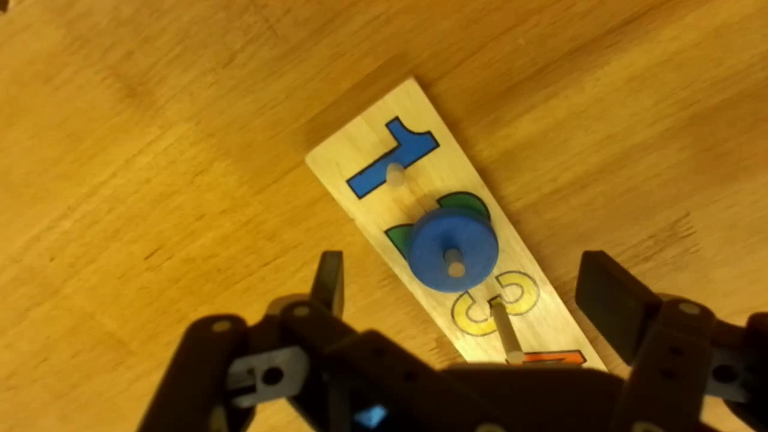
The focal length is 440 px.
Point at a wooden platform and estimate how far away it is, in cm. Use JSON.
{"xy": [443, 171], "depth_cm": 17.7}
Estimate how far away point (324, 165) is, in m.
0.177
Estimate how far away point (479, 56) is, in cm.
16.9
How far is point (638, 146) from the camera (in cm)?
18.3
